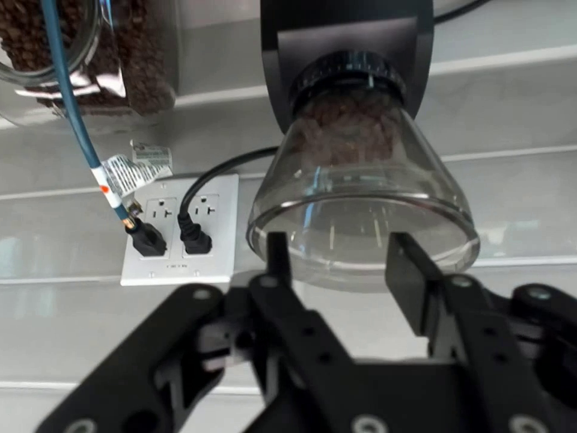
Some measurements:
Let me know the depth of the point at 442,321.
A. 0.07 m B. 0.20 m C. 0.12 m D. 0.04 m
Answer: C. 0.12 m
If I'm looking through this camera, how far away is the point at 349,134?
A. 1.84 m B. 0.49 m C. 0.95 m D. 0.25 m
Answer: D. 0.25 m
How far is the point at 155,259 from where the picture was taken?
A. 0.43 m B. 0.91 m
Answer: A. 0.43 m
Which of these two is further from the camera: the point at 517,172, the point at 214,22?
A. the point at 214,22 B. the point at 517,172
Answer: A. the point at 214,22
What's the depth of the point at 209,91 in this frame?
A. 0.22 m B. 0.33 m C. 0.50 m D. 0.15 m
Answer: C. 0.50 m
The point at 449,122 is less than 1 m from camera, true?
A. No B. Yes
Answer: B. Yes
